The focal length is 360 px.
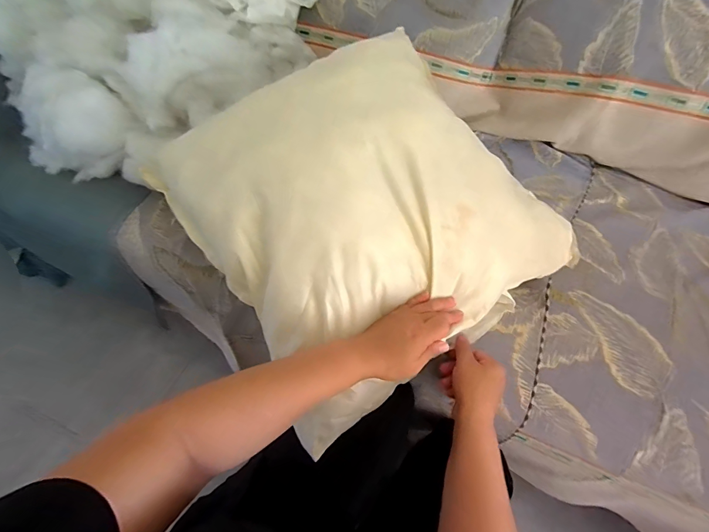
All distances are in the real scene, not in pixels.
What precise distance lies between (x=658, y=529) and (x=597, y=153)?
27.71 inches

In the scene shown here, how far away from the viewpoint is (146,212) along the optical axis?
2.212 feet

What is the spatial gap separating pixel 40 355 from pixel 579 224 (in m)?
1.528

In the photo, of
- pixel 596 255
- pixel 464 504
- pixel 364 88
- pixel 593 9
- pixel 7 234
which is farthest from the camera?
pixel 7 234

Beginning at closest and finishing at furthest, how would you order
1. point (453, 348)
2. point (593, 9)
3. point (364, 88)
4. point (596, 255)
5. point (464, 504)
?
point (464, 504) → point (364, 88) → point (453, 348) → point (596, 255) → point (593, 9)

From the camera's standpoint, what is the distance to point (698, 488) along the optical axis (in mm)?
454

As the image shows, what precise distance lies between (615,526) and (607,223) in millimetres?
716

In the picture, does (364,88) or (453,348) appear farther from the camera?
(453,348)

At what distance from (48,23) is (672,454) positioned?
1.240 m

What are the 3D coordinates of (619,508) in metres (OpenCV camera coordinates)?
(0.495, 0.452, 0.661)

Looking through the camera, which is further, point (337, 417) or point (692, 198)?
point (692, 198)

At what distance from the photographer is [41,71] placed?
0.660 meters

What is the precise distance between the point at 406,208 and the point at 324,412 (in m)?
0.288

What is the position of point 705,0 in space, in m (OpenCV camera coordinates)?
(0.601, -0.455, 0.589)

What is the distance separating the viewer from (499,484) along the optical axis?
0.370 meters

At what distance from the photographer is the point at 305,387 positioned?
39.0 cm

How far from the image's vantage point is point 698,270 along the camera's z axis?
623mm

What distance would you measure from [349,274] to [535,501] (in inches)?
35.22

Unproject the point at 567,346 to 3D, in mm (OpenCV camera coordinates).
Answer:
(324, 122, 535)

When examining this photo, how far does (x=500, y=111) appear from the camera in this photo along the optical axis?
0.796m

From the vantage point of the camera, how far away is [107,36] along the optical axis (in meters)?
0.675

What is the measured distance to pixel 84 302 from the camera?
45.39 inches

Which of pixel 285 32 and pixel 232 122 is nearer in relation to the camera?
pixel 232 122
